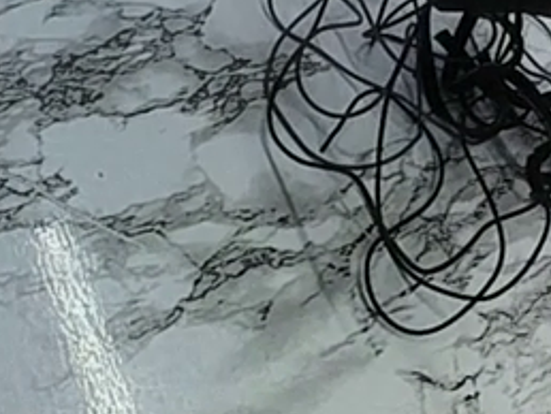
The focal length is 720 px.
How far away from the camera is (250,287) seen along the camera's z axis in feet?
0.831

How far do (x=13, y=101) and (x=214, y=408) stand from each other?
0.135 m

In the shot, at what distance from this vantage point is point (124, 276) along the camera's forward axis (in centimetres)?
24.2

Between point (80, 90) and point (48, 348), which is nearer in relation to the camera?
point (48, 348)

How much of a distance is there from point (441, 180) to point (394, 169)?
2.0 cm

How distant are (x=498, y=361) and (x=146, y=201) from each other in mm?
147

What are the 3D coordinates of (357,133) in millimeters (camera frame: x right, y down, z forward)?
(34, -30, 295)

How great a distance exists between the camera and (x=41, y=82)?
265 millimetres

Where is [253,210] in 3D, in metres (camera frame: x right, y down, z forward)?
(-0.008, 0.001, 0.266)

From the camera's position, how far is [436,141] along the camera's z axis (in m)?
0.303

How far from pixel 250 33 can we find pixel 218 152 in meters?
0.062

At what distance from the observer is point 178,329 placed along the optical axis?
9.44 inches

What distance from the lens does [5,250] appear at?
23.4cm

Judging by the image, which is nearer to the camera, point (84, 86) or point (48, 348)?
point (48, 348)

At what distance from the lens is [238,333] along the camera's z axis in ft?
0.802

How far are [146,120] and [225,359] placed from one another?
0.096 m

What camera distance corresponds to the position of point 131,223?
0.824 feet

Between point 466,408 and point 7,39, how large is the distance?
8.96 inches

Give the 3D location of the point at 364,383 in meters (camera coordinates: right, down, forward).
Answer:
(0.032, 0.062, 0.249)

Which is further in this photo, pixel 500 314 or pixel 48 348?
pixel 500 314

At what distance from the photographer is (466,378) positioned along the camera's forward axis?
26.1 centimetres
